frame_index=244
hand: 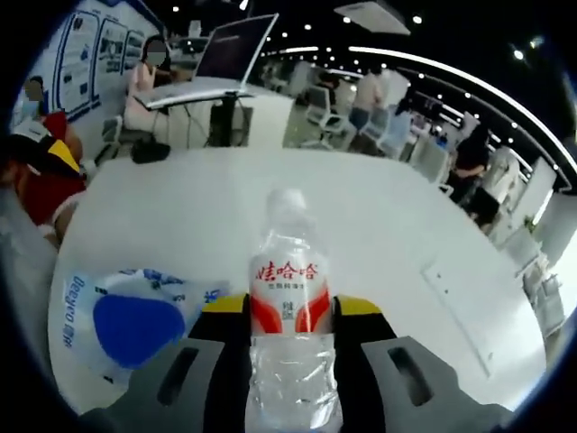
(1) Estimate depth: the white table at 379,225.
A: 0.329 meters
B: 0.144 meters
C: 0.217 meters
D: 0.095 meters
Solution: A: 0.329 meters
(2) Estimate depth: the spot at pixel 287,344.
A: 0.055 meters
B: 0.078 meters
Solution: B: 0.078 meters
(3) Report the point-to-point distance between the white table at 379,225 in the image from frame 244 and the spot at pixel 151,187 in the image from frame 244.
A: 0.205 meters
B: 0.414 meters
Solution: B: 0.414 meters
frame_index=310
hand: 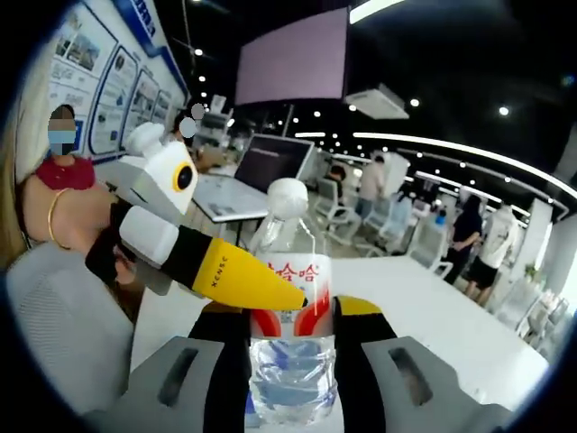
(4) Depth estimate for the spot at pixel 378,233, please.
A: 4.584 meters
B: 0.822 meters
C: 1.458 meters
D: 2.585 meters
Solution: D: 2.585 meters
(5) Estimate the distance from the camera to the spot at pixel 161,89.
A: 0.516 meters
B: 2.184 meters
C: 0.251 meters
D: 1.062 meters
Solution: B: 2.184 meters
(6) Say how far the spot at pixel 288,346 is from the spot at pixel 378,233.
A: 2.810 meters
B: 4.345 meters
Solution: A: 2.810 meters
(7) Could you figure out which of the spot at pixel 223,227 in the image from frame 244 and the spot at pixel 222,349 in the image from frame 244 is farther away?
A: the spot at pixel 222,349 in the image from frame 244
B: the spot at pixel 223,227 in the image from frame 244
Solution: B: the spot at pixel 223,227 in the image from frame 244
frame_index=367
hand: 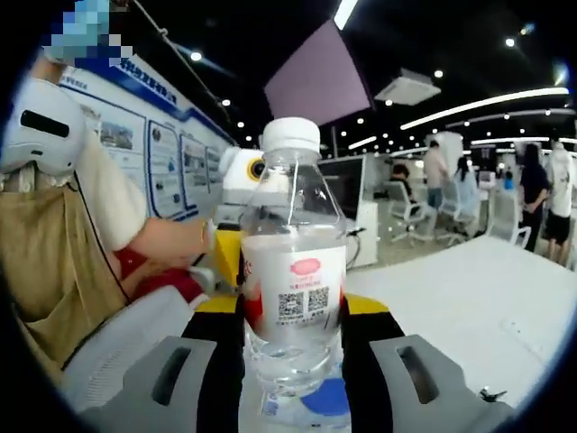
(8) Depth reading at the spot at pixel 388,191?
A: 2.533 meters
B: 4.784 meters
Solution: A: 2.533 meters
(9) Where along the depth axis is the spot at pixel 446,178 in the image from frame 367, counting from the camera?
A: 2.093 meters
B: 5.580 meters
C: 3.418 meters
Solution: A: 2.093 meters
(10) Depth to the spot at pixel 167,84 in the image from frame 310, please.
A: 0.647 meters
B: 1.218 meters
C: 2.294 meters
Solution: C: 2.294 meters
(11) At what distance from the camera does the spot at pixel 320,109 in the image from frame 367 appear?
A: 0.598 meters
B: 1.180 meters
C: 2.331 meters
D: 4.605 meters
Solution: A: 0.598 meters
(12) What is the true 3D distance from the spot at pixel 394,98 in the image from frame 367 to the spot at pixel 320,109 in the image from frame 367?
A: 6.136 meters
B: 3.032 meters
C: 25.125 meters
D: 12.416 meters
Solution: B: 3.032 meters
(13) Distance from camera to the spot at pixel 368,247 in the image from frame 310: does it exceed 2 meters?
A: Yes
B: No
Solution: A: Yes
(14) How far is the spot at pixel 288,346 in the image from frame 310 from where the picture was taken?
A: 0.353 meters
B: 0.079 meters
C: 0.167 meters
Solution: B: 0.079 meters
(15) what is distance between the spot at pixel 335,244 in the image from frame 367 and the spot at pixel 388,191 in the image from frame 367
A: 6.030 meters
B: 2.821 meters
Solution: B: 2.821 meters
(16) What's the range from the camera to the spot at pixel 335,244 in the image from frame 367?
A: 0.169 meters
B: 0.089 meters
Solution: B: 0.089 meters
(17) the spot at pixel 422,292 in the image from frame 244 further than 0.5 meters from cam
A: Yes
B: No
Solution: B: No
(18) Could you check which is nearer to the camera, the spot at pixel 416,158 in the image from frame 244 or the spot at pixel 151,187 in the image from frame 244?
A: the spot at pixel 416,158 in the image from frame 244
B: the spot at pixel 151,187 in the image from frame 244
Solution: B: the spot at pixel 151,187 in the image from frame 244
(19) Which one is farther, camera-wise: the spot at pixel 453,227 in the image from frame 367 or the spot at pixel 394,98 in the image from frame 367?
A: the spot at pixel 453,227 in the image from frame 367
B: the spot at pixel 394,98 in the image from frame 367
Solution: B: the spot at pixel 394,98 in the image from frame 367
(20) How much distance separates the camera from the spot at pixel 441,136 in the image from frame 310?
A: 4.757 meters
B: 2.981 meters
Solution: B: 2.981 meters
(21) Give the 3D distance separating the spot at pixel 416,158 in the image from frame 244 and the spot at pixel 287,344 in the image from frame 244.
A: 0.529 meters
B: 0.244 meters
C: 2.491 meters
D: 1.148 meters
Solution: C: 2.491 meters
